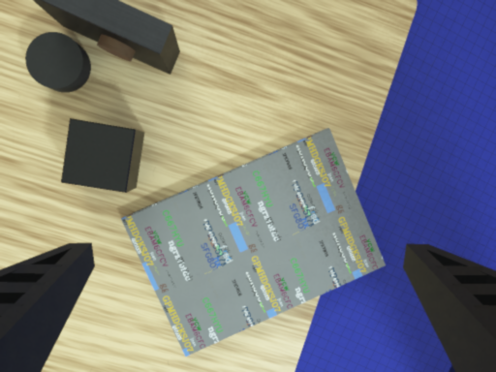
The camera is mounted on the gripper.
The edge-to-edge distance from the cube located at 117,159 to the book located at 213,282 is 0.7 inches.
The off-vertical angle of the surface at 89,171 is 90 degrees.
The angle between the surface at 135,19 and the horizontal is 0 degrees.
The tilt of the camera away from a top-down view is 6 degrees.
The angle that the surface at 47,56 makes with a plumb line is 90 degrees.
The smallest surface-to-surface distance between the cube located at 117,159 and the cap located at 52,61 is 1.1 inches.
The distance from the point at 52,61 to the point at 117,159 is 3.6 inches.
